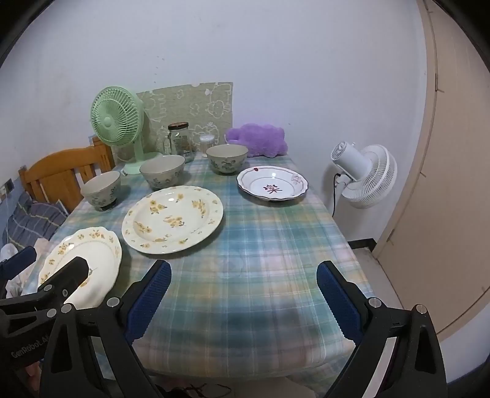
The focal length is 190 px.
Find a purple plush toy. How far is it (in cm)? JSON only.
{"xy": [262, 140], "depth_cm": 63.4}
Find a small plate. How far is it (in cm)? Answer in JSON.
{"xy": [171, 220], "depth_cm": 37.0}
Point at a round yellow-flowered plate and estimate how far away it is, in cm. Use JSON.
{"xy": [97, 245], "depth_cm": 28.7}
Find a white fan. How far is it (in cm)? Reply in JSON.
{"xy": [368, 177], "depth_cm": 59.1}
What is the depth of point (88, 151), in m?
0.619
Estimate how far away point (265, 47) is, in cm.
49.9
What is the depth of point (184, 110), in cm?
63.0
